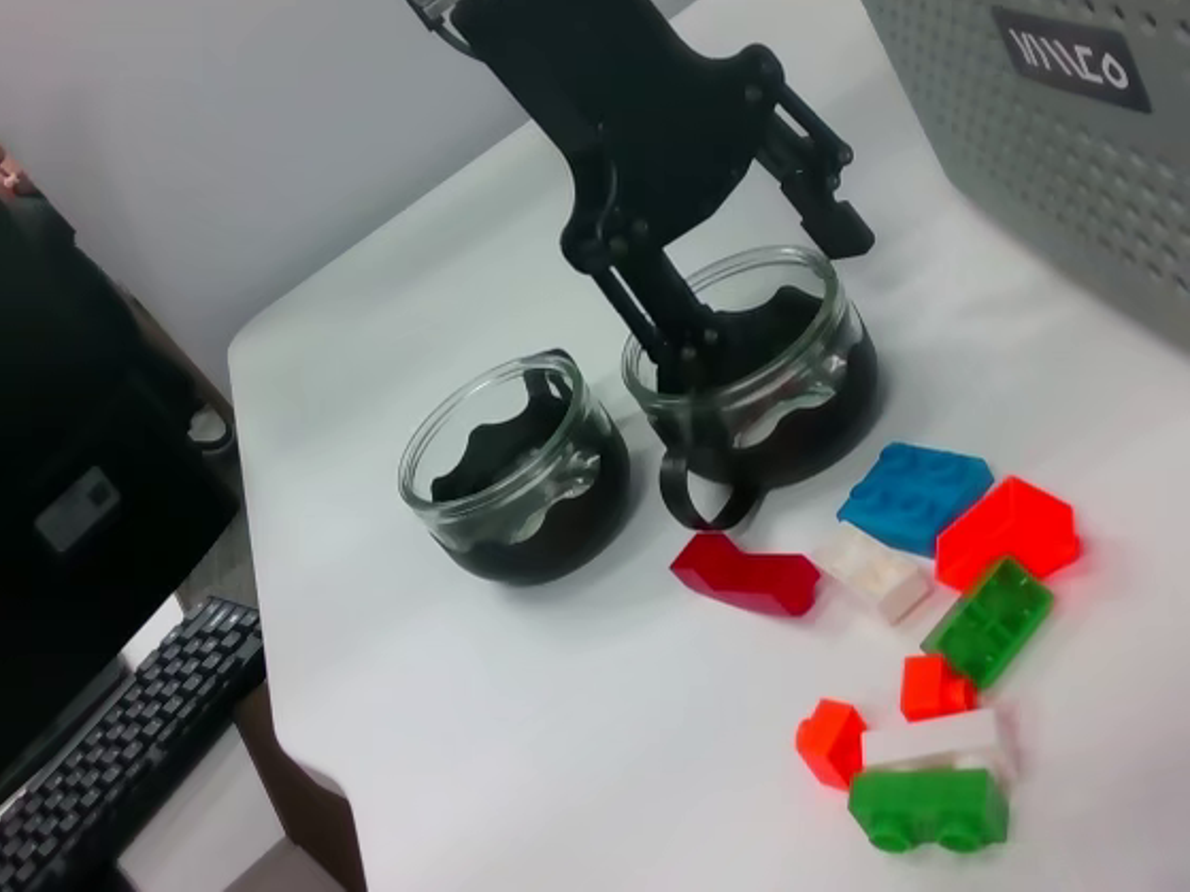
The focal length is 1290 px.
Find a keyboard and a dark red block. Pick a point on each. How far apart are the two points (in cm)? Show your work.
Keyboard: pixel (118, 769), depth ~ 84.0 cm
Dark red block: pixel (771, 584), depth ~ 37.9 cm
Gap across the image ~ 38.4 cm
Depth gap = 84.0 - 37.9 = 46.1 cm
Straight-line distance = sqrt(gap across the image**2 + depth gap**2) = sqrt(38.4**2 + 46.1**2) = 60.0 cm
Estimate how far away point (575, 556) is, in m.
0.437
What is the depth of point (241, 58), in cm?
76.8
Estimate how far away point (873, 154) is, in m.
0.543
